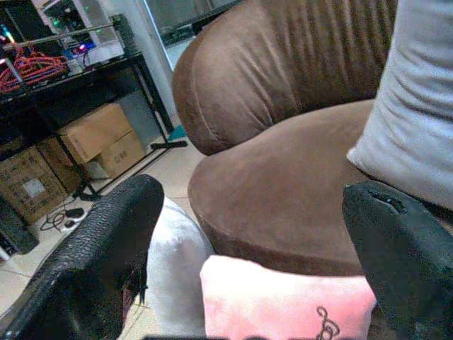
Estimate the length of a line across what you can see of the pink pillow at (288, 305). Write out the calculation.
Real size ≈ 25.2 cm
Endpoints: (203, 294), (370, 317)
Size in the image = √((370 − 203)² + (317 − 294)²) = 169 px
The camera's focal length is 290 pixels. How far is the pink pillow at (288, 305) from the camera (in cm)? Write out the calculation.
Depth = focal length × real size ÷ size in the image = 290 × 25.2 ÷ 169 = 43.2 cm
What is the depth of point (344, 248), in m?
0.384
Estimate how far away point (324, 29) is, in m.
0.734
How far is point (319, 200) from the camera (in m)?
0.434
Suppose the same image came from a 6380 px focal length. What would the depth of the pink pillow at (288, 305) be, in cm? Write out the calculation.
Depth = focal length × real size ÷ size in the image = 6380 × 25.2 ÷ 169 = 951.3 cm
